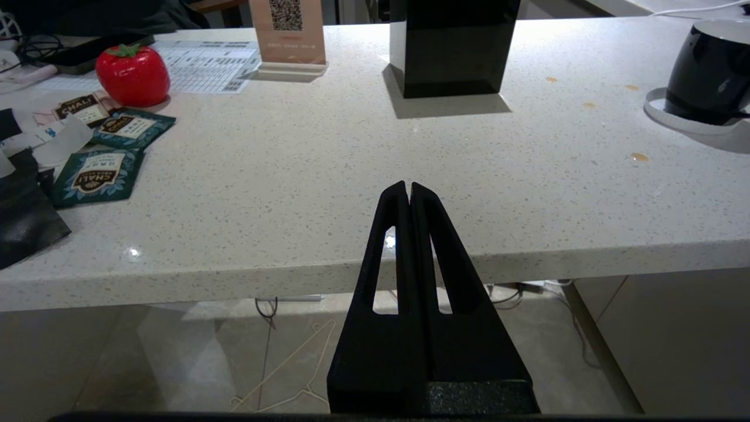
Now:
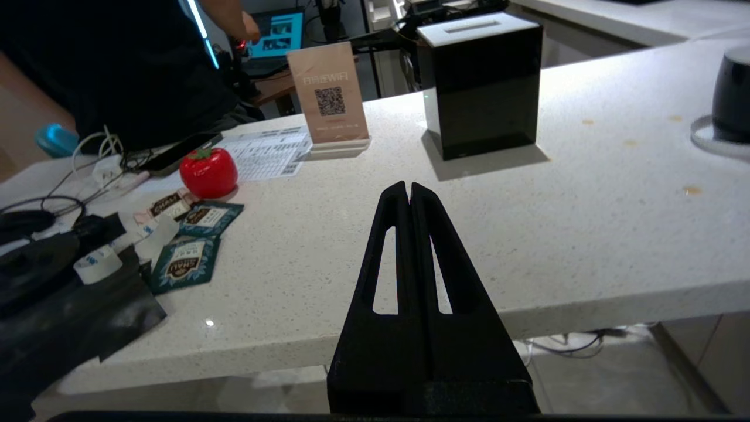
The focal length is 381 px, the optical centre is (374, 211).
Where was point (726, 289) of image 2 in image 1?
[657, 252]
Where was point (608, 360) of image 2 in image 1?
[524, 312]
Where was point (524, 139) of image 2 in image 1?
[488, 87]
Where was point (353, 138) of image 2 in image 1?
[307, 62]
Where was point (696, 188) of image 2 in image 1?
[643, 155]
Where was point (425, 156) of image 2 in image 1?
[384, 91]
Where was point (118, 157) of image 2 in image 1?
[14, 43]
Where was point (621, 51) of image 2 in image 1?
[587, 16]
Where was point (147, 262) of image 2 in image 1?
[49, 170]
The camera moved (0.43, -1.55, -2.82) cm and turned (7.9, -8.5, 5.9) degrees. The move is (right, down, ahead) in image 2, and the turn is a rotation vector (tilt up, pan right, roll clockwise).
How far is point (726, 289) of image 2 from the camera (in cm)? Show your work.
Same point in image 1: (657, 252)
Lens distortion: too large to triangulate
Depth by eye ≈ 29.6 cm
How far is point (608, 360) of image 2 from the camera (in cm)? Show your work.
Same point in image 1: (524, 312)
Lens distortion: small
Without the rotation = (524, 312) rotated by (-7.9, 8.5, -5.9) degrees = (617, 360)
Parallax in x = 617 - 608 = 9 px, too small to triangulate
Depth by eye ≈ 115.6 cm
